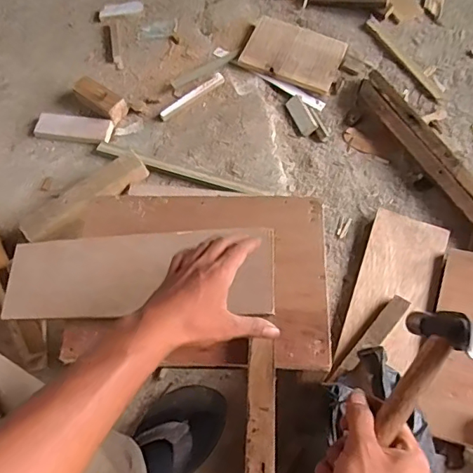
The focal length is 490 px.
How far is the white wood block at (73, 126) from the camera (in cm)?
98.3
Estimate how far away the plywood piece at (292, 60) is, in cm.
104.2
